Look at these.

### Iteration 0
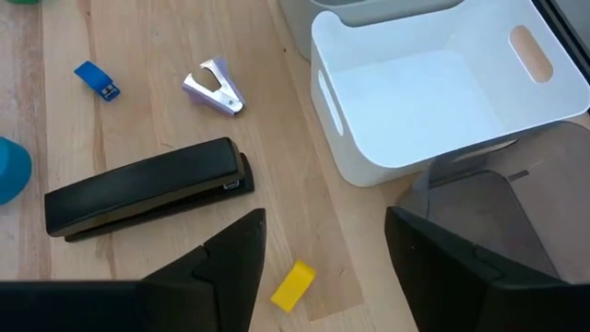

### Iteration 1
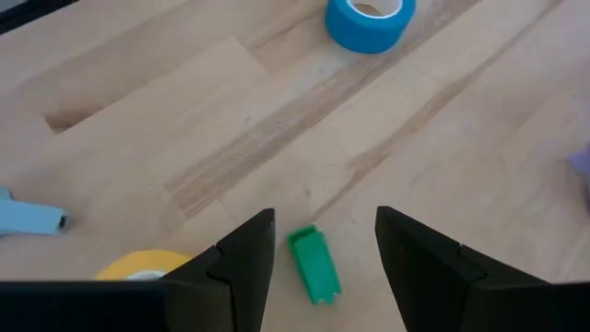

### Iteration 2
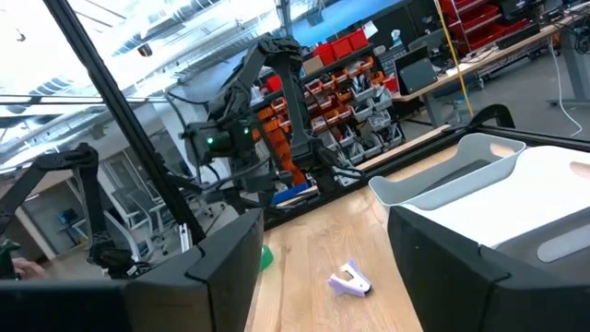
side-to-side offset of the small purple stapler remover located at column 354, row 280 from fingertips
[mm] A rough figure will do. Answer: Probably 66 mm right.
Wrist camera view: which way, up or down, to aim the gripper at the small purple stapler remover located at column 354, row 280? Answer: Down, in its own frame.
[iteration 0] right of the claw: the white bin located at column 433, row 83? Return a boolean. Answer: True
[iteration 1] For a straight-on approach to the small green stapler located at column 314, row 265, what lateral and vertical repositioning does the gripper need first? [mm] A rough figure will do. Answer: Roughly 1 mm left and 45 mm down.
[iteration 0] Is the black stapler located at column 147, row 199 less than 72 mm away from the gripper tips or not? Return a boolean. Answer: False
